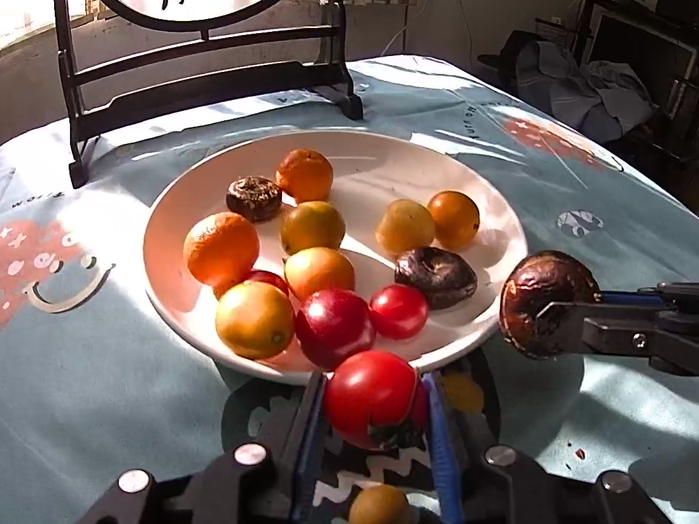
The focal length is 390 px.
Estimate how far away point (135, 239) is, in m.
0.266
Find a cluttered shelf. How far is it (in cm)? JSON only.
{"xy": [648, 37], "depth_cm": 96.1}
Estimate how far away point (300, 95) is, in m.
0.524
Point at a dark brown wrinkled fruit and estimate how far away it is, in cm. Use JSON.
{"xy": [546, 302], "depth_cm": 13.3}
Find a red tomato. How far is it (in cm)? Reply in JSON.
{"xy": [371, 397], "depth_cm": 10.6}
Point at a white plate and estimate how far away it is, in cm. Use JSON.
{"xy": [476, 184], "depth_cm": 30.2}
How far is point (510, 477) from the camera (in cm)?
7.1
